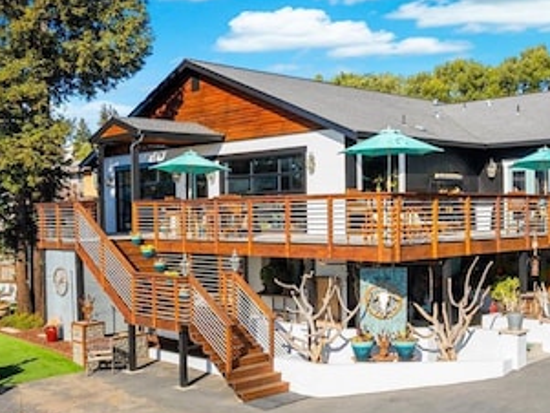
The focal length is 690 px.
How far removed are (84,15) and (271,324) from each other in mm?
13671

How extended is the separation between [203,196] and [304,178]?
4.77m

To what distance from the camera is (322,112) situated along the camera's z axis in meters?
19.6

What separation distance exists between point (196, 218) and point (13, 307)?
11.7m

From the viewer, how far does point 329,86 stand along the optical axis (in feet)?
82.7

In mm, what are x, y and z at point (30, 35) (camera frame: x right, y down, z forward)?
(-8122, -5646, 23473)

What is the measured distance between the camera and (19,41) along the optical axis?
2334 centimetres

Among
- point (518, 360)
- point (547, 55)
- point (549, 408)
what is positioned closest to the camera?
point (549, 408)

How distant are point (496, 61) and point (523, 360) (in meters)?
40.7

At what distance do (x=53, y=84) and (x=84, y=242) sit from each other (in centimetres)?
757

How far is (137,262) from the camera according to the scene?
19.8m

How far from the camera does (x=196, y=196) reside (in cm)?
2337

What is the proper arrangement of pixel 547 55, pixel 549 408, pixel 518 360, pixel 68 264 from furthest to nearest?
1. pixel 547 55
2. pixel 68 264
3. pixel 518 360
4. pixel 549 408

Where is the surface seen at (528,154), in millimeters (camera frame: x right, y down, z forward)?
(7998, -1622, 21617)

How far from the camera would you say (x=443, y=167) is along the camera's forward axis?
2107 cm

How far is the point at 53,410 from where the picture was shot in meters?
14.5

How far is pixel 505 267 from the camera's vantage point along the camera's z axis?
20.0 metres

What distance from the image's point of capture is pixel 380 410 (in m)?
13.8

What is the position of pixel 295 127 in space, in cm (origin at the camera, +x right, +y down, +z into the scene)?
(59, -227, 2001)

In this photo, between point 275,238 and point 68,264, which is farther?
point 68,264

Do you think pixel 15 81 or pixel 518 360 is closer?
pixel 518 360

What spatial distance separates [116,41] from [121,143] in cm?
343

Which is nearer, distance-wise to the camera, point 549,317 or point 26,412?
point 26,412
